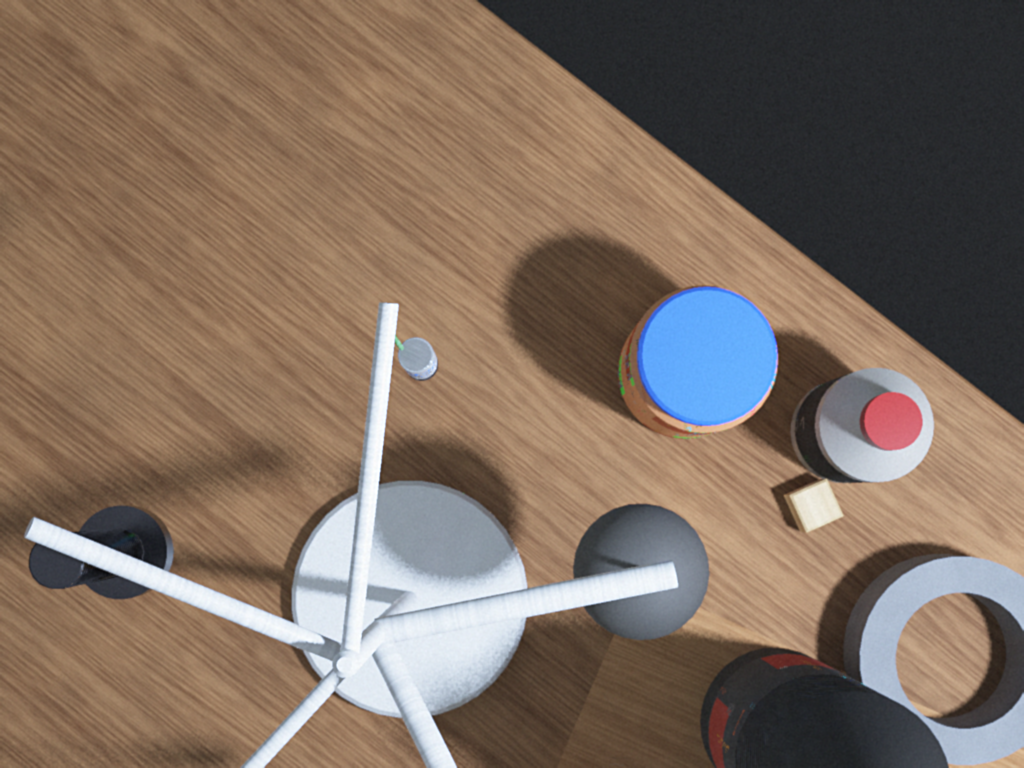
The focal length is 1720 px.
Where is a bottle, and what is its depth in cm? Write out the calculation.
Position in the image: (863, 427)
Edges: (862, 369), (862, 482)
Size in the image = 482 - 369 = 113 px
True size ~ 6.0 cm
Depth = focal length * true size / size in the image = 1720 * 6.0 / 113 = 91.3 cm
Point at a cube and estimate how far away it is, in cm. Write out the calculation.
Position in the image: (813, 505)
Edges: (792, 514), (834, 496)
Size in the image = sqrt((834 - 792)**2 + (514 - 496)**2) = 46 px
True size ~ 2.7 cm
Depth = focal length * true size / size in the image = 1720 * 2.7 / 46 = 101.0 cm
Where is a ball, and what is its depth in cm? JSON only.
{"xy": [639, 546], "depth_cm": 81.6}
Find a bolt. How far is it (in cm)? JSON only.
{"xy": [122, 536], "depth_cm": 67.5}
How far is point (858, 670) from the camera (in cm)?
97.0
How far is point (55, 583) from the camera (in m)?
0.598
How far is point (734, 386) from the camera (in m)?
0.898
